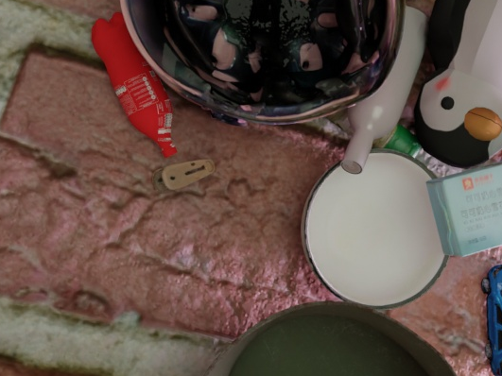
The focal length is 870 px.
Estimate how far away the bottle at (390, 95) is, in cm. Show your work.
Edges: (427, 17), (343, 168)
True size ≈ 17.0 cm
Apparent size = √((427 − 343)² + (168 − 17)²) = 173 px
Distance = focal length × true size ÷ apparent size = 870 × 17.0 ÷ 173 = 85.5 cm
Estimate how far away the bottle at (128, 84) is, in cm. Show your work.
Edges: (101, 18), (173, 155)
True size ≈ 14.4 cm
Apparent size = √((173 − 101)² + (155 − 18)²) = 155 px
Distance = focal length × true size ÷ apparent size = 870 × 14.4 ÷ 155 = 80.8 cm
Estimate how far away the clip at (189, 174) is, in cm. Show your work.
Edges: (157, 182), (214, 163)
True size ≈ 5.6 cm
Apparent size = √((214 − 157)² + (182 − 163)²) = 60 px
Distance = focal length × true size ÷ apparent size = 870 × 5.6 ÷ 60 = 81.2 cm
